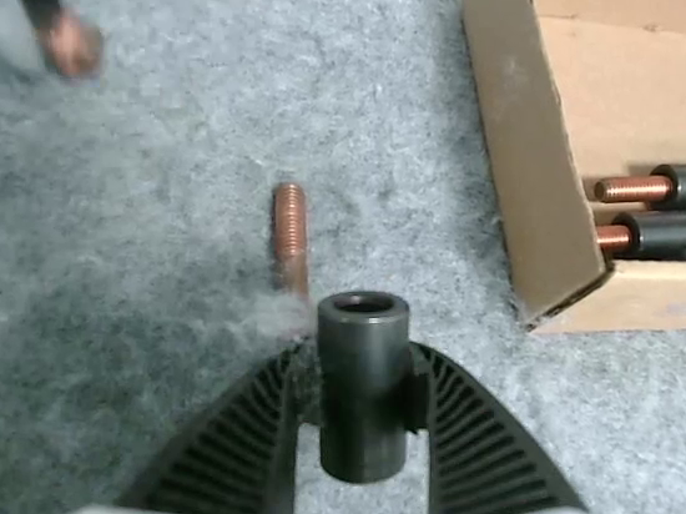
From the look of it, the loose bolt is 172 millimetres from the camera.
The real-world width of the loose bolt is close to 11 millimetres.
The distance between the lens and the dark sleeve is 114 millimetres.
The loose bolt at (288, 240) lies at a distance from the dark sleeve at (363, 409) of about 72 millimetres.
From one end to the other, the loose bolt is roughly 36 millimetres.
